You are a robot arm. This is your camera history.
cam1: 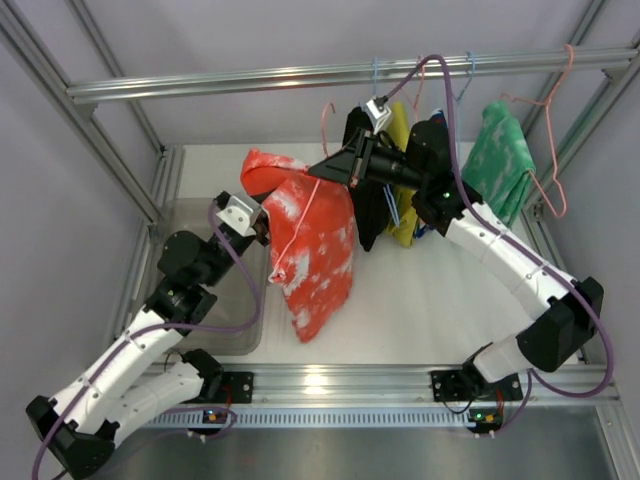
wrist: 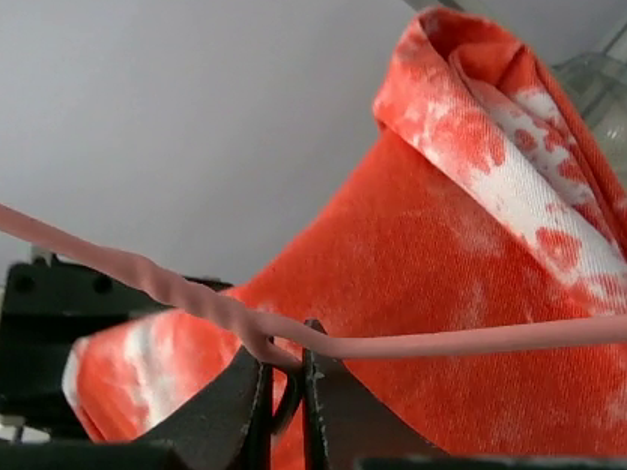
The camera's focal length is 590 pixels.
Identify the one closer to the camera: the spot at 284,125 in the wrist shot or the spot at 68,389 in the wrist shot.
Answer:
The spot at 68,389 in the wrist shot.
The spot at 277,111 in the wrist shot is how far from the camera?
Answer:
687 millimetres.
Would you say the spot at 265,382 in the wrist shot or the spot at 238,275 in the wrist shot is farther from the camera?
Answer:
The spot at 238,275 in the wrist shot.
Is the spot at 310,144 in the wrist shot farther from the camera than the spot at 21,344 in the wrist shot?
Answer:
Yes.
